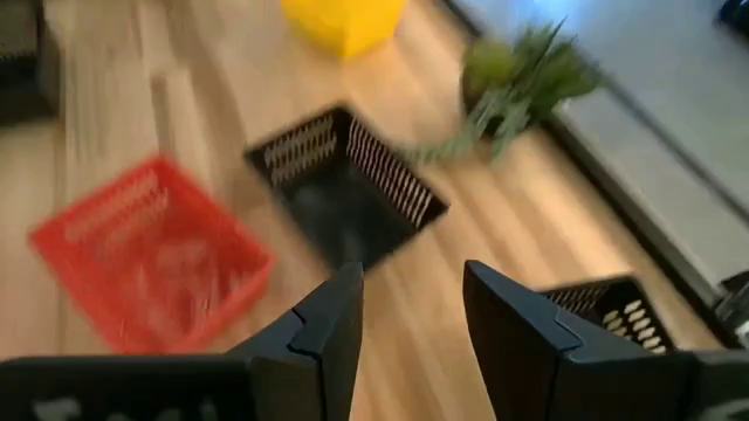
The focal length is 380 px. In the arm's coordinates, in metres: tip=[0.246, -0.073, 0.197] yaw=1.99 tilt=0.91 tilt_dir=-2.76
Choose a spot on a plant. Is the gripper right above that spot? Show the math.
Plant: at (522, 76)
Where the gripper would land: (380, 384)
Gap right in the picture ≈ 0.132 m
Gap up in the picture ≈ 0.265 m
Picture right, in the arm's axes = (cos(yaw), sin(yaw)) = (cos(1.99), sin(1.99)) = (-0.407, 0.913)
Picture up, in the arm's axes = (-sin(yaw), cos(yaw)) = (-0.913, -0.407)
Move = gap right * picture right + gap up * picture up = 0.132 * (-0.407, 0.913) + 0.265 * (-0.913, -0.407) = (-0.296, 0.013) m
New position = tip + move = (0.246, -0.073) + (-0.296, 0.013) = (-0.050, -0.060) m
Distance to move = sqrt((-0.296)^2 + 0.013^2) = 0.296 m
Lined up (within 0.02 m)? 0.296 >= 0.02, so no
